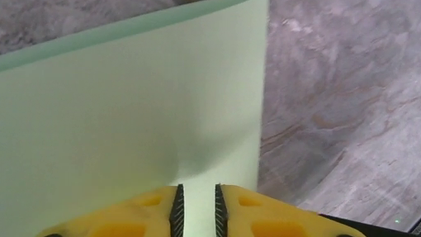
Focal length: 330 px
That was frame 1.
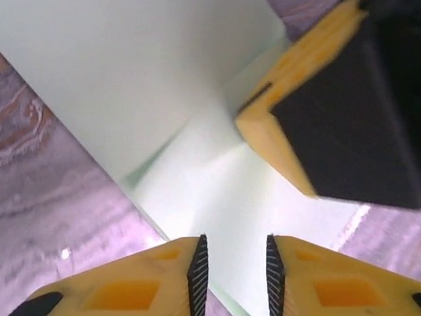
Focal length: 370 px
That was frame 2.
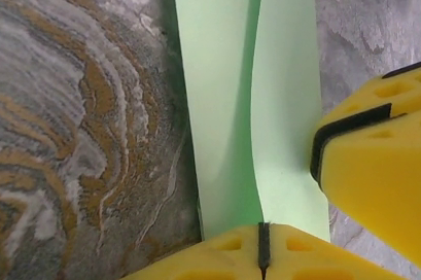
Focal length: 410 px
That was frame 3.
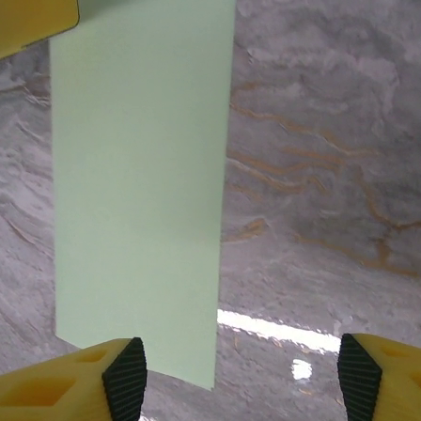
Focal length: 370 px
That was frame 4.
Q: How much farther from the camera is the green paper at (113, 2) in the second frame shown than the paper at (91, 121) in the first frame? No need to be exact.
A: 5 cm
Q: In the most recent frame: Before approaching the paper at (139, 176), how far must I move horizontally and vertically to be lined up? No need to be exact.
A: Left: 4 cm, then up: 2 cm
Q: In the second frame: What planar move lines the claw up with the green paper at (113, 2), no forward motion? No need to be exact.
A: Left: 4 cm, then up: 5 cm
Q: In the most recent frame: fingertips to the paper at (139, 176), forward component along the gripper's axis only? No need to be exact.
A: 9 cm
